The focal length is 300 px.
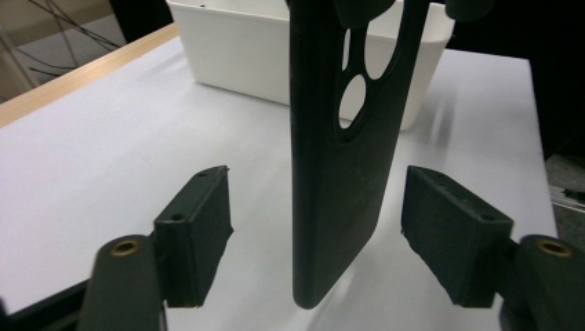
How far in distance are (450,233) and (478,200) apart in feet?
0.036

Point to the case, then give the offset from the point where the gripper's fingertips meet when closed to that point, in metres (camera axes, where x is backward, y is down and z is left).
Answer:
[330,171], offset (0.025, -0.006, -0.002)

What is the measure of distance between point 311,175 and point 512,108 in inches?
14.30

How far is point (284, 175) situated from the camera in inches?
10.32

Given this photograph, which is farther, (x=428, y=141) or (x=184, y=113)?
(x=184, y=113)

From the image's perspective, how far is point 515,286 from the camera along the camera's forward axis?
0.062 meters

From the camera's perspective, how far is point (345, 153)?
93mm

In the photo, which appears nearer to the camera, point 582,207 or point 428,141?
point 428,141

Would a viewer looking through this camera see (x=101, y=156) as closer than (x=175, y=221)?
No

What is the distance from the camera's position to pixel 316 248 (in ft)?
0.323

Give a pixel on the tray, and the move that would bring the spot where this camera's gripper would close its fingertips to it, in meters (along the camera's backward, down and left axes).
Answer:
(242, 47), offset (-0.188, -0.127, 0.061)

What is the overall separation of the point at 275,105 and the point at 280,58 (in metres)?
0.061

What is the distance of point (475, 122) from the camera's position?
0.321 metres

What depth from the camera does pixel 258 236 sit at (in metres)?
0.218

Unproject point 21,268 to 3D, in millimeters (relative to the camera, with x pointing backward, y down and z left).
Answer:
(-199, 69, 182)

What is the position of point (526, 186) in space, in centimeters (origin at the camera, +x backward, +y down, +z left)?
(-25.3, 1.8, -19.9)

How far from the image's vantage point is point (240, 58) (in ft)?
1.026

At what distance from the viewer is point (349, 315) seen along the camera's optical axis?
0.585 feet

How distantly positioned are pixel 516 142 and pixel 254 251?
278mm
